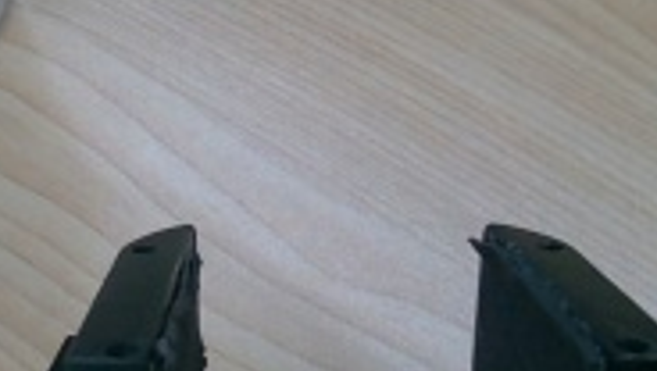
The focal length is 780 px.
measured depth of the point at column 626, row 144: 18.8 cm.
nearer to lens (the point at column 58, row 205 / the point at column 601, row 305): The point at column 601, row 305.
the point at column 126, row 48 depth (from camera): 20.5 cm.
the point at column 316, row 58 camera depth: 20.2 cm.
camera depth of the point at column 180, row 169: 18.5 cm.
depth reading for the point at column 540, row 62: 20.1 cm.
